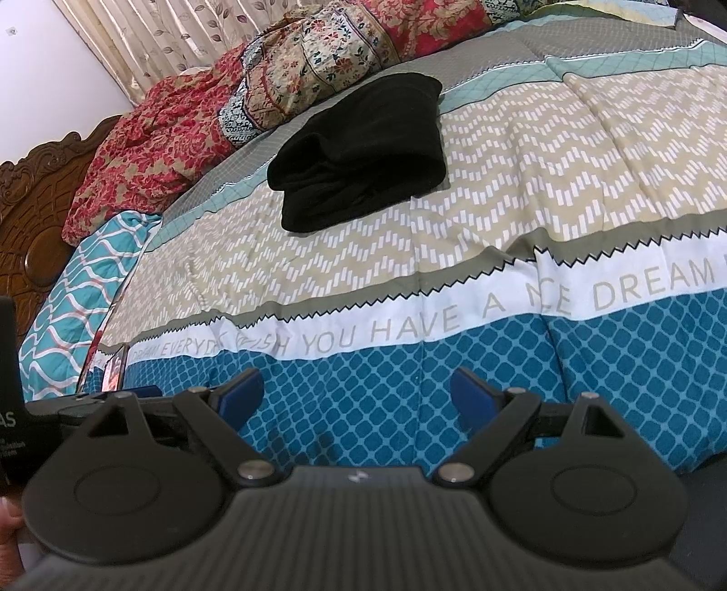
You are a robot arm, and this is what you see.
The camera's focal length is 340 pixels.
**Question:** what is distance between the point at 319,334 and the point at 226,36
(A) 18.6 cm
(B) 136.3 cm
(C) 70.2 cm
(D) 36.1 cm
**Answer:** (B) 136.3 cm

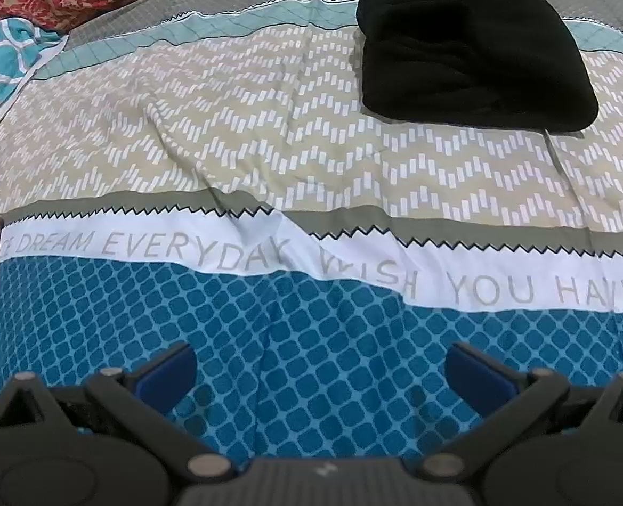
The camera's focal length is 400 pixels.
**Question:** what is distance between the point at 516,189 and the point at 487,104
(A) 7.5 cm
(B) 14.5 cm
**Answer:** (A) 7.5 cm

